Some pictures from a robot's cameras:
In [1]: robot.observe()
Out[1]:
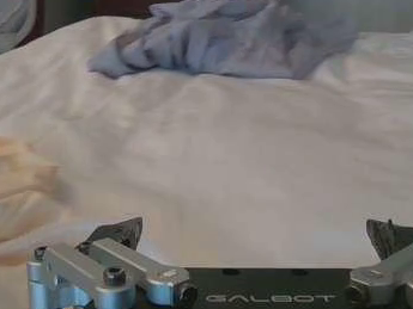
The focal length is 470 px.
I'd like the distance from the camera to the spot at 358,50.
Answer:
42.3 in.
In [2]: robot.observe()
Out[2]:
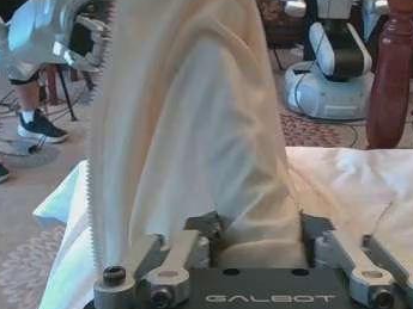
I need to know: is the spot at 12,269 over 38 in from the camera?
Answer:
Yes.
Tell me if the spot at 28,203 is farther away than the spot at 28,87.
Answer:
No.
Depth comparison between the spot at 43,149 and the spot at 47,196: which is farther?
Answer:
The spot at 43,149.
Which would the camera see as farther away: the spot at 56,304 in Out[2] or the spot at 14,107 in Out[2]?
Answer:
The spot at 14,107 in Out[2].
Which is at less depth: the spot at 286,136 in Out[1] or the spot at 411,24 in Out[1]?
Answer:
The spot at 286,136 in Out[1].
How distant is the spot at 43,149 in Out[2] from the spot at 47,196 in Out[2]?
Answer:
17.6 in.
